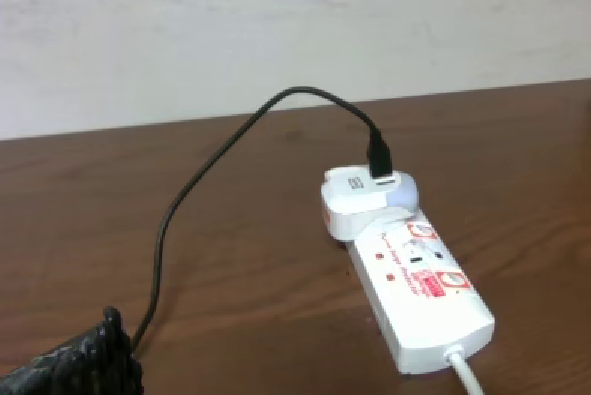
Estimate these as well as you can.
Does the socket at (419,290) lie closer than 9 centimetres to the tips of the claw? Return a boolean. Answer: False
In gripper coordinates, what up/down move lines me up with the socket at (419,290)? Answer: 11.5 centimetres down.
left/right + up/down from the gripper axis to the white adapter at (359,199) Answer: 0.6 centimetres to the left and 7.9 centimetres down.
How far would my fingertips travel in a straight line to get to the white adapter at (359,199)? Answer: 24.8 centimetres.
